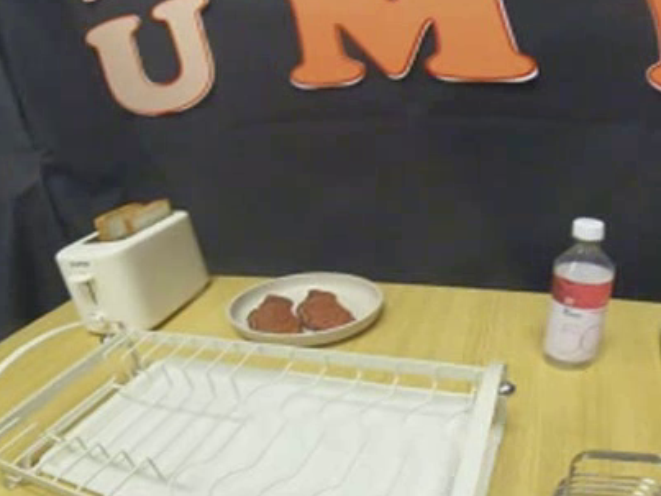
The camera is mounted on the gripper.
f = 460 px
Measured in 3D, the distance from pixel [405, 480] to pixel [589, 261] is 0.310 meters.
Measured in 3D, the distance from pixel [355, 335] to pixel [366, 462] is 0.228 meters.
Measured in 3D, the distance from pixel [551, 465] to pixel [609, 199] is 0.440 meters.
